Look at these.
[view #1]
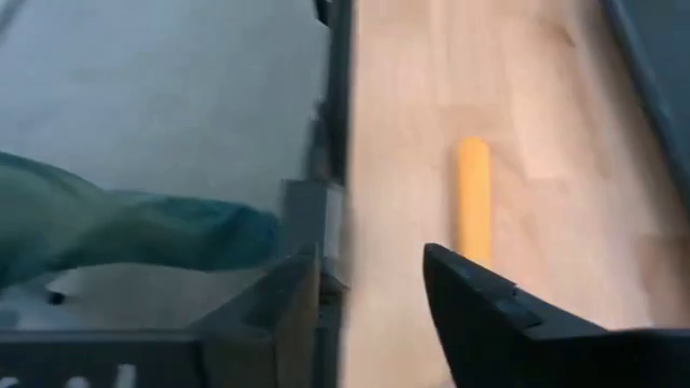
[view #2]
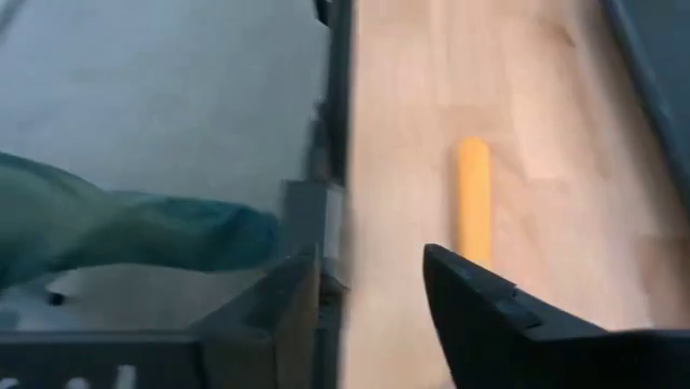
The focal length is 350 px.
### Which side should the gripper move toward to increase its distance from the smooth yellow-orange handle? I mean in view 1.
left

